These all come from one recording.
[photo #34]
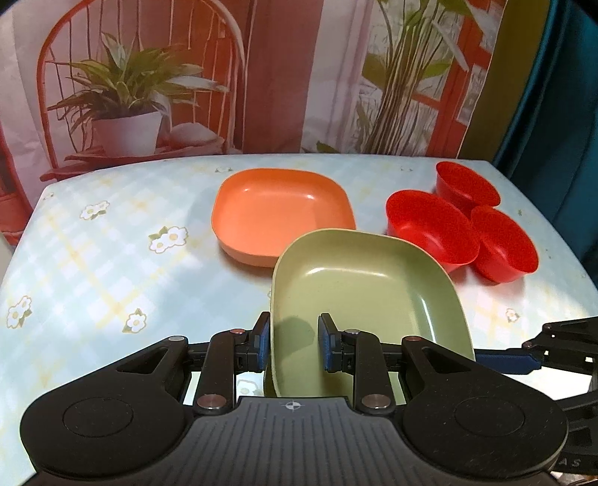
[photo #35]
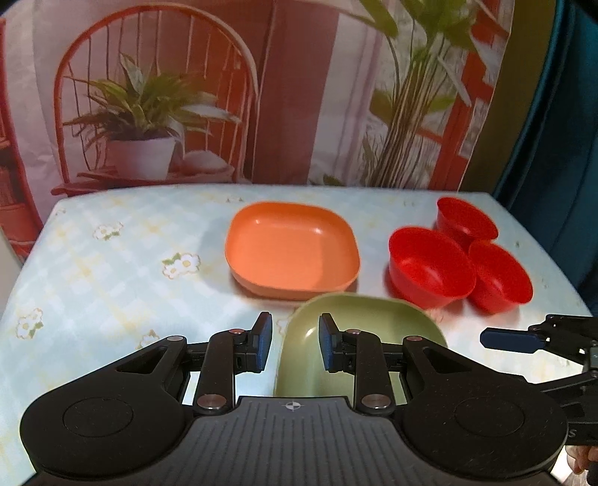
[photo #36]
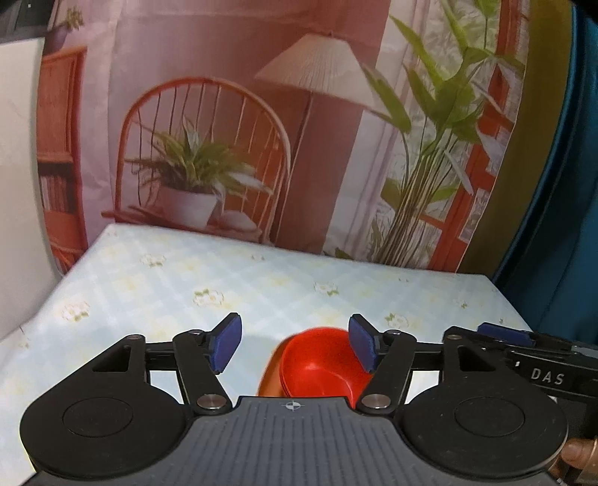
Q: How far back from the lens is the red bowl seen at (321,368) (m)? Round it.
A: 0.30 m
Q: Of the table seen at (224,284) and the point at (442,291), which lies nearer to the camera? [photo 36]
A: The table seen at (224,284)
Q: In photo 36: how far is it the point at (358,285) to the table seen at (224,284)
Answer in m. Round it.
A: 0.25 m
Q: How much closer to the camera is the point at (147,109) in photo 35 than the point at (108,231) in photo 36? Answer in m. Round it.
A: 0.10 m
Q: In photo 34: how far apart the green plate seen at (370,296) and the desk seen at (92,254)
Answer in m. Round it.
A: 0.29 m
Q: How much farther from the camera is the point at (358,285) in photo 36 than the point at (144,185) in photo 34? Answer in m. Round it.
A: 0.17 m
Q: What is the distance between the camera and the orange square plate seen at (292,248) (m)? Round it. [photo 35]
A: 0.35 m
